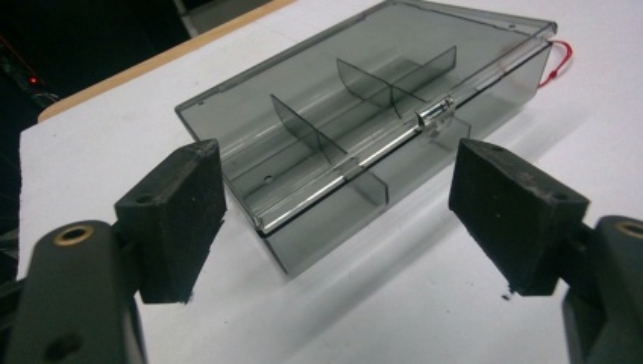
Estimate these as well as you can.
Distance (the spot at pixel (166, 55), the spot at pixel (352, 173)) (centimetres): 41.5
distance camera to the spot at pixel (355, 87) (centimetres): 26.5
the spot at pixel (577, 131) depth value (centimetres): 19.3
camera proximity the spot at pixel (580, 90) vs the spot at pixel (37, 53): spot at pixel (580, 90)
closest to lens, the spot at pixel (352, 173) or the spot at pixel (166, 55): spot at pixel (352, 173)
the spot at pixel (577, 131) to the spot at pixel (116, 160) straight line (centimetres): 32.5
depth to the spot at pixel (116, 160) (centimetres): 26.4
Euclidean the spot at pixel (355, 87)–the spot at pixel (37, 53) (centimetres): 189.0
